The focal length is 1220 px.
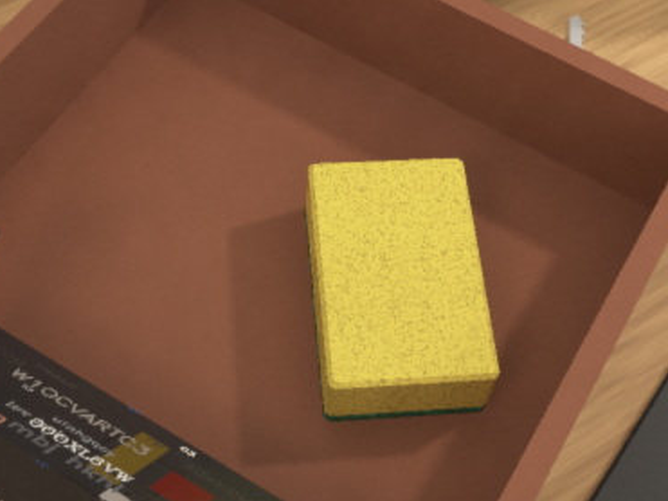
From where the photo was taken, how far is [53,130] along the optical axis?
605 millimetres

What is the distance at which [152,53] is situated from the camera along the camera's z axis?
0.63 metres

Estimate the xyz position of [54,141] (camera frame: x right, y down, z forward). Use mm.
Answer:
(-138, -54, 602)

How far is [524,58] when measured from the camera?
0.57 metres

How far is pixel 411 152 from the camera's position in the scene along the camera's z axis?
2.007 ft

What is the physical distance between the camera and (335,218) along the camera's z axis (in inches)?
21.41

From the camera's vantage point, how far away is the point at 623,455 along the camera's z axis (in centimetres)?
53.4

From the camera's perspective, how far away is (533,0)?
671 mm

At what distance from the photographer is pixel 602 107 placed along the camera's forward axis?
0.56m

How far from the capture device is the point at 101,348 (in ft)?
1.80

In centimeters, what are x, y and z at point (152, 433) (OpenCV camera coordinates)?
(-7.0, 7.0, 47.5)

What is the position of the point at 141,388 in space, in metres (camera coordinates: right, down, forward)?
(-0.085, 0.060, 0.541)
